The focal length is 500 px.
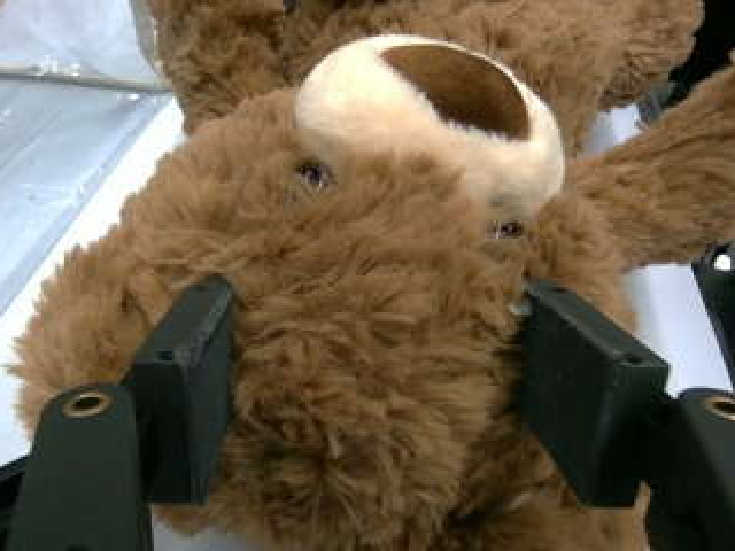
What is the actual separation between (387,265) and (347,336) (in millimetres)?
14

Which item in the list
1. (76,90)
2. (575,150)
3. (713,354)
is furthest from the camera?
(76,90)

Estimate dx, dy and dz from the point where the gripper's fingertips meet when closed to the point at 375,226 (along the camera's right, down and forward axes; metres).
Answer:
(0.001, -0.016, -0.029)

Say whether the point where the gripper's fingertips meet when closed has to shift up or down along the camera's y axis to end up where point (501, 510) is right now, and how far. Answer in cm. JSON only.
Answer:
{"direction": "down", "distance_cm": 3.6}

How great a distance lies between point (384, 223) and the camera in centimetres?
8.5

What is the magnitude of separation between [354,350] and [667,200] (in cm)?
12.6

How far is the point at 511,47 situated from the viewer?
158 millimetres

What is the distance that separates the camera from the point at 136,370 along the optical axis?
6.2cm

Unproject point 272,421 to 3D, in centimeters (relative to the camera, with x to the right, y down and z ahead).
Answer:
(-1.6, 2.5, 8.4)

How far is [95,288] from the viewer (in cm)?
8.8

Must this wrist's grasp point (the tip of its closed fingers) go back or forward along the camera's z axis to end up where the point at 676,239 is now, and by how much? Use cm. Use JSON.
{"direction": "forward", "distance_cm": 5.0}

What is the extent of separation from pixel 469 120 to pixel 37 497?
0.082 m

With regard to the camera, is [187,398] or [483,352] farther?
[483,352]

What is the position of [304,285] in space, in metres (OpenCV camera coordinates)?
(-0.011, 0.002, 0.085)

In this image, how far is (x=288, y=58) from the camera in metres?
0.167

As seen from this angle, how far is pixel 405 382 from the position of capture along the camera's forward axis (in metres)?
0.084

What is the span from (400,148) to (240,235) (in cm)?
3.3

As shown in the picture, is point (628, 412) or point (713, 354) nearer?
point (628, 412)

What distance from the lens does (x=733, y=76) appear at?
0.152m

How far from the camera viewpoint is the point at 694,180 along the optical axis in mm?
156

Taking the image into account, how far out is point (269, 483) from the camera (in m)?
0.086

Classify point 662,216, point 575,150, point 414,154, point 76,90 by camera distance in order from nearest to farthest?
point 414,154 < point 662,216 < point 575,150 < point 76,90

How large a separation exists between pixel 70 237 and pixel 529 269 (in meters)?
0.222

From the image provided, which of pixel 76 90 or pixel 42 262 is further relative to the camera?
pixel 76 90

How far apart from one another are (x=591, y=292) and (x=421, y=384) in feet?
0.129

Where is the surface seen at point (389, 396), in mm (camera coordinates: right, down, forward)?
(3, 20, 83)

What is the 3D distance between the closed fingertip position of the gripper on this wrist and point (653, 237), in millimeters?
103
